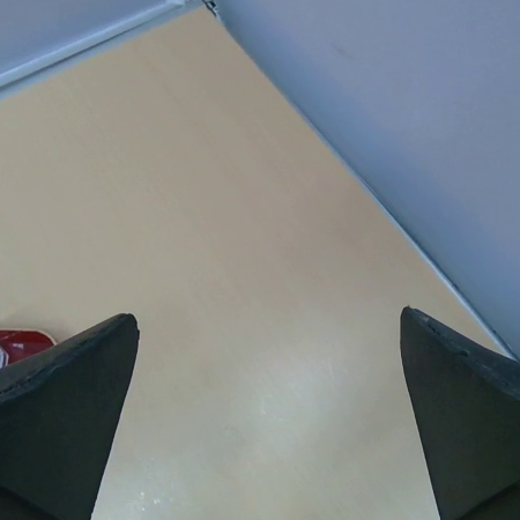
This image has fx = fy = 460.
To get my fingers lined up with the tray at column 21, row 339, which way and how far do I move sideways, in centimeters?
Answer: 20.7 to the left
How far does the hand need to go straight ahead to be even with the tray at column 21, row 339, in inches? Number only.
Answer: 4.3
